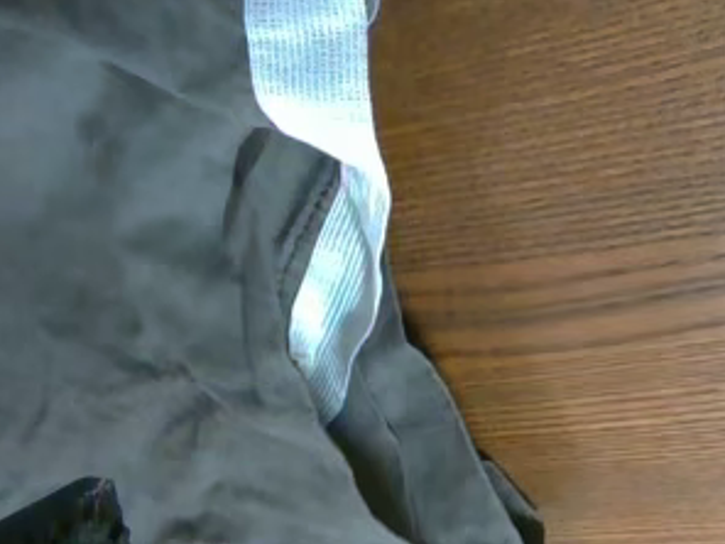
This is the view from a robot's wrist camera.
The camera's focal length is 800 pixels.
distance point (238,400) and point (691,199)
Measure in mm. approximately 142 millimeters
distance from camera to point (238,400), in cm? approximately 24.5 centimeters
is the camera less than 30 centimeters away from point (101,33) yes
